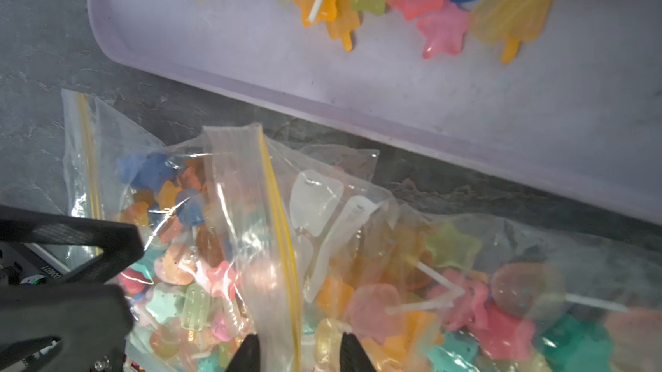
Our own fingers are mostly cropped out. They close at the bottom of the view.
The lateral move that lines the hand up with the lilac tray at <558, 120> is 3.8 inches to the right.
In this image, the depth of the lilac tray at <558, 120> is roughly 3.9 inches.
